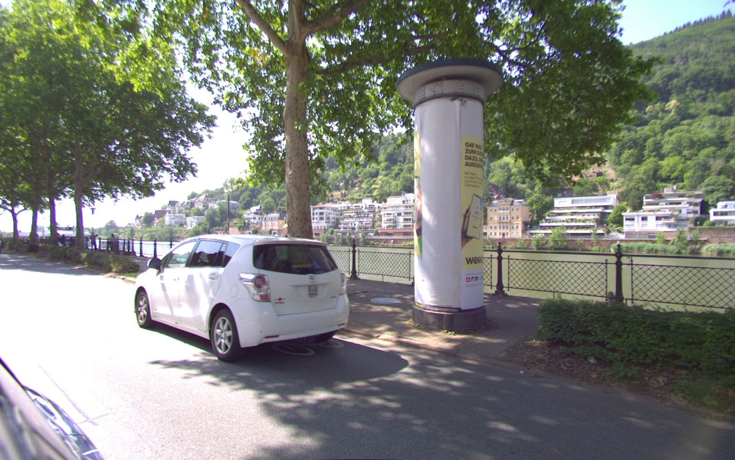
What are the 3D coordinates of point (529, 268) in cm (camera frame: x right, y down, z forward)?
(397, 92, 905)

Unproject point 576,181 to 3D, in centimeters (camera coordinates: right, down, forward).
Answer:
(615, -132, 1095)

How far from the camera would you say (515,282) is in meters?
9.22

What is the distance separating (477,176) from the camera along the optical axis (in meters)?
6.40

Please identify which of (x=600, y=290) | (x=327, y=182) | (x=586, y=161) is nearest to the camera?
(x=600, y=290)

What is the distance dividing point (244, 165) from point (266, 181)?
3361 mm

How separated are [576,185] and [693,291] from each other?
4596mm

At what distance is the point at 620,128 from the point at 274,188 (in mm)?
10338

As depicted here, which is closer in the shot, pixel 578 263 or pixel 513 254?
pixel 578 263

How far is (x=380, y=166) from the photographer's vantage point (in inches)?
563

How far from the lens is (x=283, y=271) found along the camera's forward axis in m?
4.14

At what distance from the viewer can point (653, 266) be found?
7.45 metres

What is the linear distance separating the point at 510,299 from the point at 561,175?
4558 millimetres

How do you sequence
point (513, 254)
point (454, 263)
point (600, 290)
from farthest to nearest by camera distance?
point (513, 254) → point (600, 290) → point (454, 263)

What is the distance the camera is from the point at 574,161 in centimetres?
1217

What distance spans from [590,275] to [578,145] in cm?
449

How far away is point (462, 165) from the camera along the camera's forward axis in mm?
6249

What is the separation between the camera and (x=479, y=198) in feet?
20.8

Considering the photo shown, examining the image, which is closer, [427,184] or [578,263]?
[427,184]

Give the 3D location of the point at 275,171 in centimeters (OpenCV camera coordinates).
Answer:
(-286, -183, 1263)

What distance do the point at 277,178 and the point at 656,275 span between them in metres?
11.1

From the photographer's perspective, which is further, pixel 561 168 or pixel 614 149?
pixel 561 168

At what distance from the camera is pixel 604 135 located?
9933 millimetres
